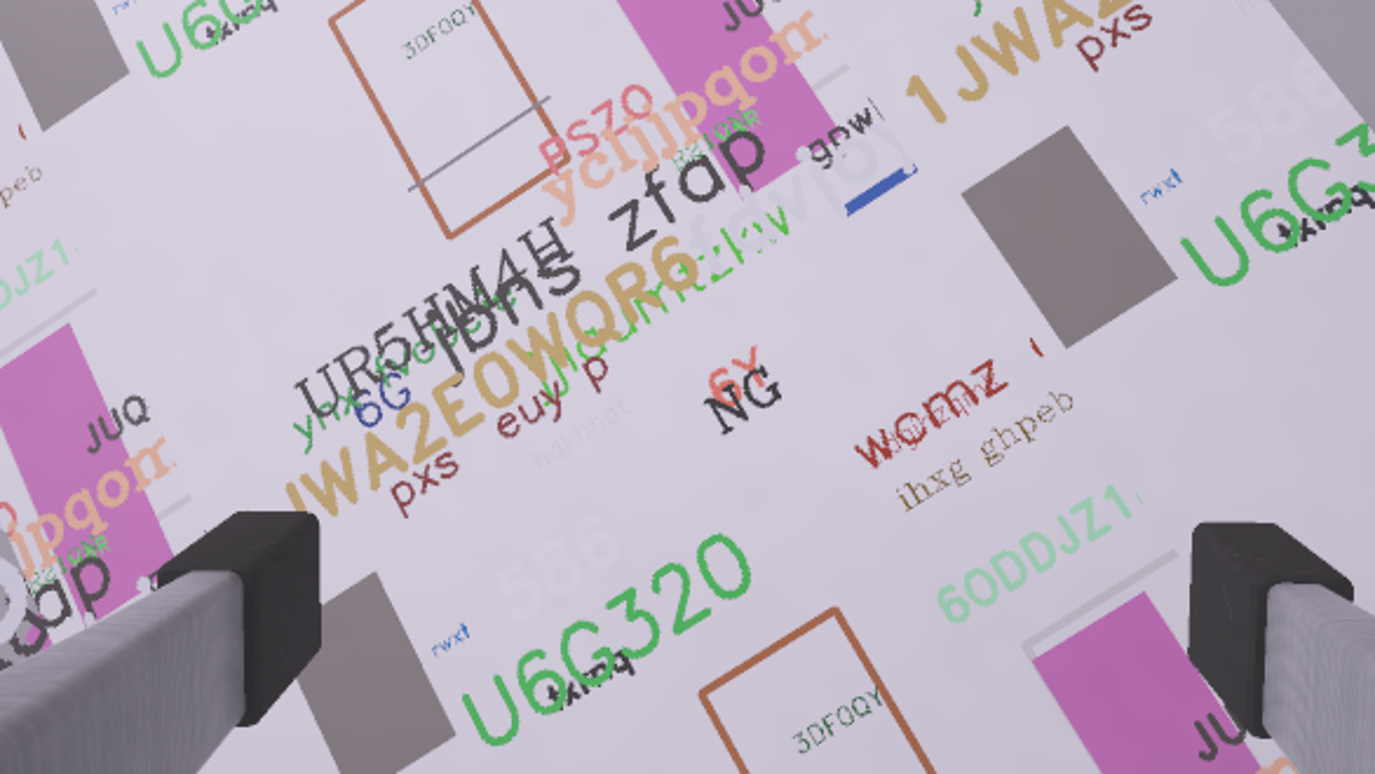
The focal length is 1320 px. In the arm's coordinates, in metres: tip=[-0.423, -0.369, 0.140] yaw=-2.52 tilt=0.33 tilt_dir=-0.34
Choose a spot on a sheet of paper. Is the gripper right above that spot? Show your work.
Sheet of paper: at (728, 266)
Going straight down, the gripper lands at: (827, 562)
Error right in the picture ~ -0.016 m
Error up in the picture ~ 0.043 m
Picture right, in the arm's axes = (cos(yaw), sin(yaw)) = (cos(-2.52), sin(-2.52)) = (-0.813, -0.582)
Picture up, in the arm's axes = (-sin(yaw), cos(yaw)) = (0.582, -0.813)
Move = error right * picture right + error up * picture up = -0.016 * (-0.813, -0.582) + 0.043 * (0.582, -0.813) = (0.038, -0.026) m
Goal = tip + move = (-0.423, -0.369) + (0.038, -0.026) = (-0.385, -0.395) m
Distance to move = sqrt(0.038**2 + (-0.026)**2) = 0.046 m
Lined up (within 0.02 m)? 0.046 >= 0.02, so no
